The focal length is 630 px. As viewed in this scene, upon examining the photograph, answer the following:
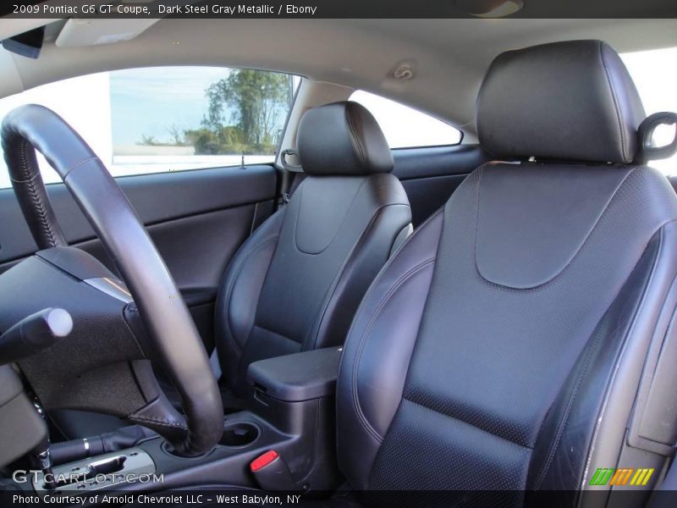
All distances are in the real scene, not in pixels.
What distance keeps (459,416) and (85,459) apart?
767 mm

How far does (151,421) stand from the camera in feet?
3.05

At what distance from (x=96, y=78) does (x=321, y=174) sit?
2.56 ft

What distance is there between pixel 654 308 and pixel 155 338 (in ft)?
2.51

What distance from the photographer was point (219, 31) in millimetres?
2057

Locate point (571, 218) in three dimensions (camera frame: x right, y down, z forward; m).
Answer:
(0.46, -0.07, 1.23)

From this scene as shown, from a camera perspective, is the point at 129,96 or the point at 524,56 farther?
the point at 129,96

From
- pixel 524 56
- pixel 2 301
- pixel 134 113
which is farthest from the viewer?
pixel 134 113

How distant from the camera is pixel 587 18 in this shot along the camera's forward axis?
7.29 feet

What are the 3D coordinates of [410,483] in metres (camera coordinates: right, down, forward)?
(0.15, 0.47, 1.28)

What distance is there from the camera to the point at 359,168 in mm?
1965

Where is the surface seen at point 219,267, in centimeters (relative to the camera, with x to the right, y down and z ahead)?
(-46, 5, 244)

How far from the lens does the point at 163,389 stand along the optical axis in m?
1.18

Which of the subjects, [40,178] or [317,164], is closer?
[40,178]

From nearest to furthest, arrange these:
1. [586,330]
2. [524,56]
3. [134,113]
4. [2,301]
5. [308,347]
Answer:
1. [2,301]
2. [586,330]
3. [524,56]
4. [308,347]
5. [134,113]

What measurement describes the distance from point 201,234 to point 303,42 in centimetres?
80

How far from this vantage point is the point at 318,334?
1816mm

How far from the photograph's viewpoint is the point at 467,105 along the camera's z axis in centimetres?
287

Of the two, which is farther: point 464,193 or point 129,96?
point 129,96

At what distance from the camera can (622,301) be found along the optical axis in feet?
3.46

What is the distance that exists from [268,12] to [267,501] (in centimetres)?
148

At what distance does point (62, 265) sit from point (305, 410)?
74 cm

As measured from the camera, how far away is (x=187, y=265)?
7.77ft
